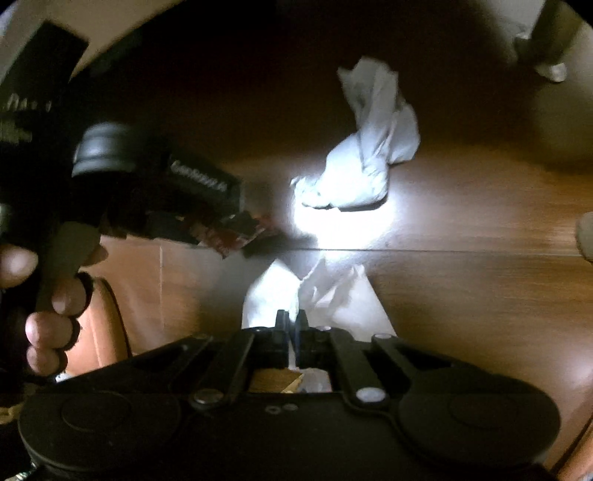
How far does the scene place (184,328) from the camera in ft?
0.938

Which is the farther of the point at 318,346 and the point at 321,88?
the point at 321,88

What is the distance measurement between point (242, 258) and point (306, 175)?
9.9cm

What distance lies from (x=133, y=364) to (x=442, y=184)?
244mm

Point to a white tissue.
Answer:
(319, 292)

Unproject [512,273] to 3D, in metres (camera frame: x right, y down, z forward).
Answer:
(0.197, 0.020, 0.188)

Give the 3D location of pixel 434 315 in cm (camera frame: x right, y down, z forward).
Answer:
(12.3, 5.5, 21.1)

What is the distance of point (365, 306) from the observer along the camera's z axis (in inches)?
8.56

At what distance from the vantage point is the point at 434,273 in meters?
0.212

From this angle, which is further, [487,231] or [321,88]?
[321,88]

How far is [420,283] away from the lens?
0.215 metres

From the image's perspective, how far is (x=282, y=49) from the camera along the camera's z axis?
25.1cm

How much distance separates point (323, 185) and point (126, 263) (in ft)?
0.888

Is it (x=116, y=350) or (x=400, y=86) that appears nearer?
(x=400, y=86)

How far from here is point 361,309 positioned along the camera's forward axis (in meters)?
0.217

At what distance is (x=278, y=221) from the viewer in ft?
0.827

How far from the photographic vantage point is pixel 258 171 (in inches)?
10.17

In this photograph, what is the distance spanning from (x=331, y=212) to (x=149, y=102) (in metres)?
0.304
